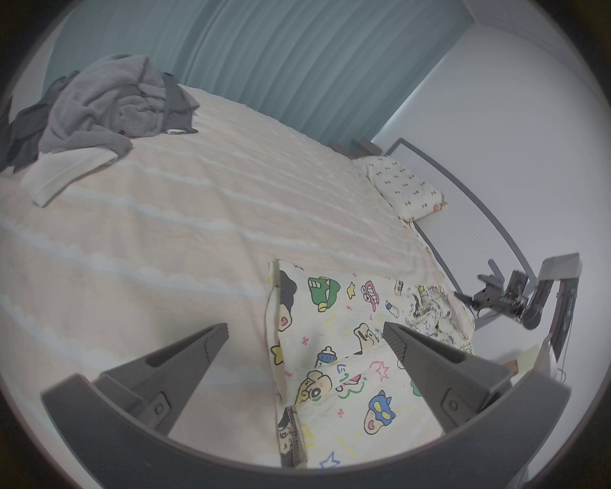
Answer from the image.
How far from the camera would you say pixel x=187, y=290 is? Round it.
about 0.12 m
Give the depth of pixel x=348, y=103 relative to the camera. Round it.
about 1.14 m
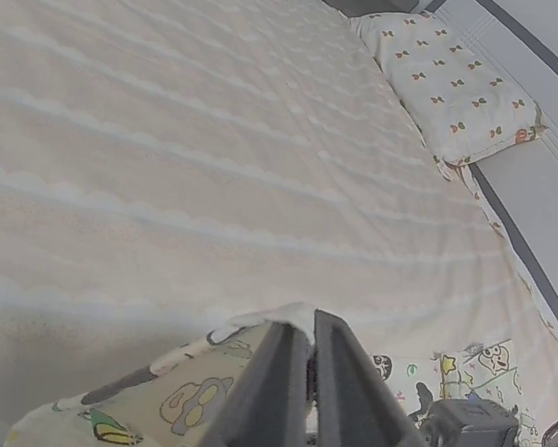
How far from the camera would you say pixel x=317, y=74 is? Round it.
about 0.66 m
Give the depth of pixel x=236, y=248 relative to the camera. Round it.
about 0.32 m
